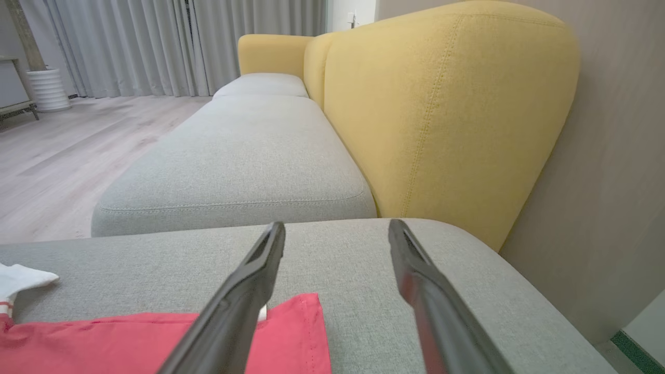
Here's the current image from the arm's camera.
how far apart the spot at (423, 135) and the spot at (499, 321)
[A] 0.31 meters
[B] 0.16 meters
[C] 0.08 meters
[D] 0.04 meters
[A]
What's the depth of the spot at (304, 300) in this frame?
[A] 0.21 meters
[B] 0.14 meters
[A]
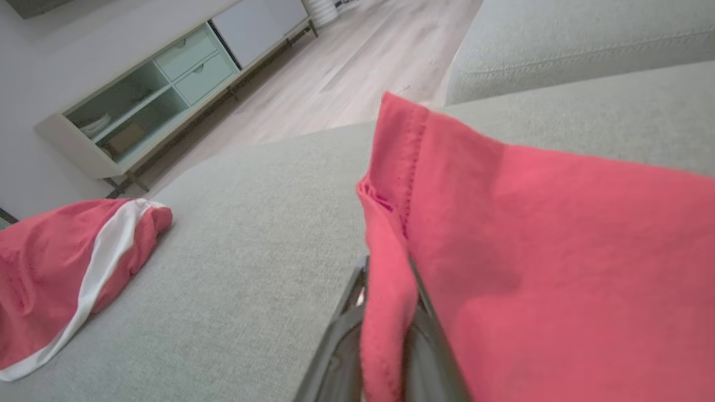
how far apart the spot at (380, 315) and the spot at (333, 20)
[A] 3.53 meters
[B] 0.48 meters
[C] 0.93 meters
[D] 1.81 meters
[A]
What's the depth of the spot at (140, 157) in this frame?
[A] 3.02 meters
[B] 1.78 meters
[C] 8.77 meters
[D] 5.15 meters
[B]
